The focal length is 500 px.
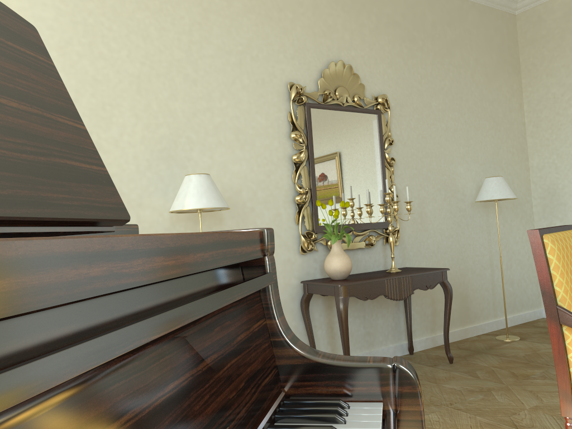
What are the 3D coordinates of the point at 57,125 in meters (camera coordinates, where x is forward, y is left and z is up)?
(0.51, 0.24, 0.09)

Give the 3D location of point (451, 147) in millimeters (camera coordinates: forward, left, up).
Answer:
(4959, -1652, 674)

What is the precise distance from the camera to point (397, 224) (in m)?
4.42

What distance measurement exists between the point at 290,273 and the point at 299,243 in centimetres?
25

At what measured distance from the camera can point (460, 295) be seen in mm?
4874

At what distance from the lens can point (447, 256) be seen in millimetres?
4815

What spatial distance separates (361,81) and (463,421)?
9.28 feet

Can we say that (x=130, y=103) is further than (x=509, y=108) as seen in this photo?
No

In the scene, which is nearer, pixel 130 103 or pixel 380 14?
pixel 130 103

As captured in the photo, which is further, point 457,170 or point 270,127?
point 457,170

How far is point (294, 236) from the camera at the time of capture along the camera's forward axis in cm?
387

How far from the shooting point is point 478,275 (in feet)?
16.6

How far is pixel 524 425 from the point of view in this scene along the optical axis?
272 cm

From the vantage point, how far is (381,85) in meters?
4.49

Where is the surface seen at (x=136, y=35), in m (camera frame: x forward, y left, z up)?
(3.30, 1.00, 1.19)

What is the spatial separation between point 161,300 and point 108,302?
11 cm

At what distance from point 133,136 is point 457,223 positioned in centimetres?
324

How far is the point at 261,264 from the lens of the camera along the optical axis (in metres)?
0.89

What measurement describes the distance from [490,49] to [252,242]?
5.48 m

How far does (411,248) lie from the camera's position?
14.9 feet

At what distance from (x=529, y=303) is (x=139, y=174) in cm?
446

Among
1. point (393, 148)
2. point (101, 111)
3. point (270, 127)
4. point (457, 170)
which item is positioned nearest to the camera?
point (101, 111)

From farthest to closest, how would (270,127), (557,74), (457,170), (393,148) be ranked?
(557,74) → (457,170) → (393,148) → (270,127)
